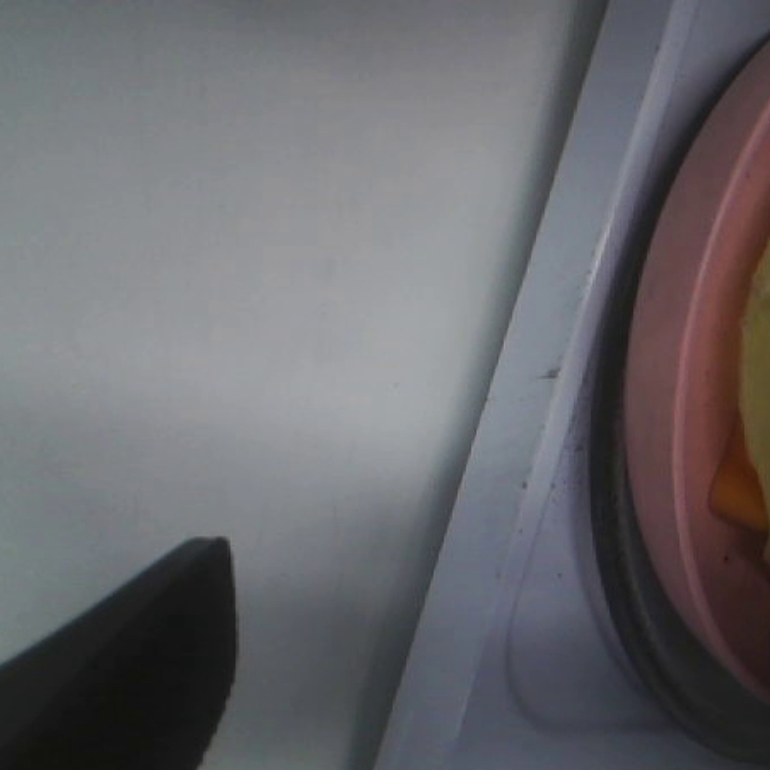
Relative to the gripper, the pink plate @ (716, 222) is on the right.
The camera is separated from the pink plate by 18.0 cm.
The gripper, to aim squarely at the pink plate, must move in the image up.
